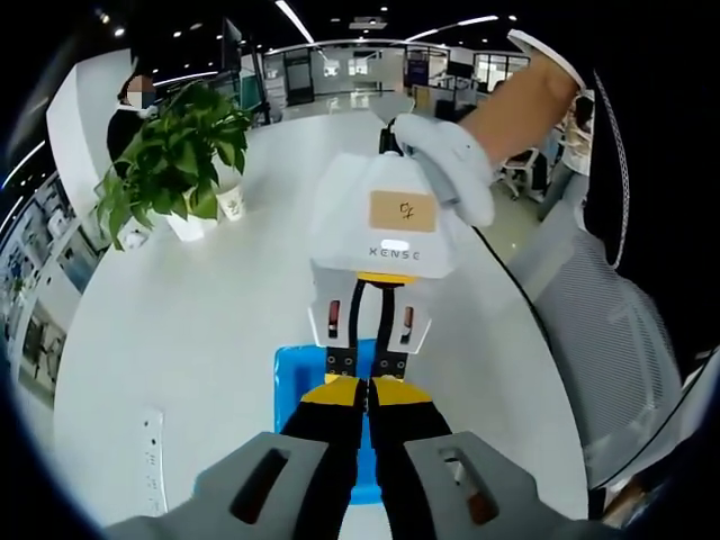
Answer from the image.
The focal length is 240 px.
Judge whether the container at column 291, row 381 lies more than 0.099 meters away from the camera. Yes
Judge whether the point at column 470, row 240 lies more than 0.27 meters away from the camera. Yes
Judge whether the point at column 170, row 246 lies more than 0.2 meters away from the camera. Yes
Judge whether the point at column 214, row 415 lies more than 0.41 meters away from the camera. No
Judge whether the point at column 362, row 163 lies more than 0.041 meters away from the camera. Yes
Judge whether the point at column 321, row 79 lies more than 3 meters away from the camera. Yes
